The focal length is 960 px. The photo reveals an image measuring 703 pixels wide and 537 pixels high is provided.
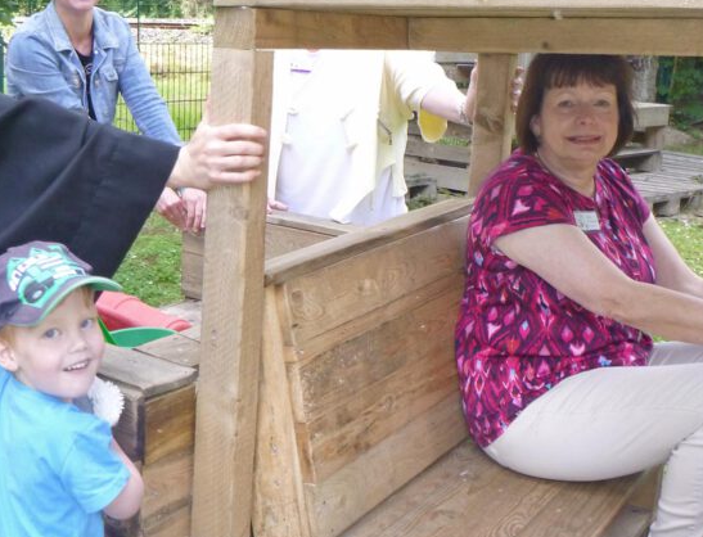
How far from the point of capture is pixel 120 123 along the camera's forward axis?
10647 millimetres

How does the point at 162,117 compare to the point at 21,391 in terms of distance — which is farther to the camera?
the point at 162,117

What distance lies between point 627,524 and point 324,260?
103 centimetres

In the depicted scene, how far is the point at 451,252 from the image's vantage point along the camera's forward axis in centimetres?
257

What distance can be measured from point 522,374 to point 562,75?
73 cm

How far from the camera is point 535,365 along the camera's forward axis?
91.5 inches

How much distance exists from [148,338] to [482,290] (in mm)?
817

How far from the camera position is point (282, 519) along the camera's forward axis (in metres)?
1.95

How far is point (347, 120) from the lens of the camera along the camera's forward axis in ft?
10.3

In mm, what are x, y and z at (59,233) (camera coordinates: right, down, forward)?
(-529, -63, 1705)

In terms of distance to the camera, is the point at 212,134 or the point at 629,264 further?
the point at 629,264

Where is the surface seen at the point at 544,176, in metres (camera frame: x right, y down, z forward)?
(0.46, -0.22, 2.33)

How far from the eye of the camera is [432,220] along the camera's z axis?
8.40 ft

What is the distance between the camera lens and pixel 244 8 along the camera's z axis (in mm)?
1699

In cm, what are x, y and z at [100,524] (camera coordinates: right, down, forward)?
(-45, 46, 172)

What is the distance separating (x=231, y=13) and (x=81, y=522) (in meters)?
0.94

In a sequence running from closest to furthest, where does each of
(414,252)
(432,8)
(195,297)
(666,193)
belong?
(432,8), (414,252), (195,297), (666,193)

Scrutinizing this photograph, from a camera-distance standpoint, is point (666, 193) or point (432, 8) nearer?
point (432, 8)

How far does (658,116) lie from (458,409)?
735 cm

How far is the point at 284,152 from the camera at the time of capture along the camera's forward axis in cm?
324

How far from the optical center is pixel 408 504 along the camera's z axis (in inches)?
85.8

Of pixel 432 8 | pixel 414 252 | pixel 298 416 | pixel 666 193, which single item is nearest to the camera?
pixel 432 8

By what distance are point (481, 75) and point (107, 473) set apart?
1762mm
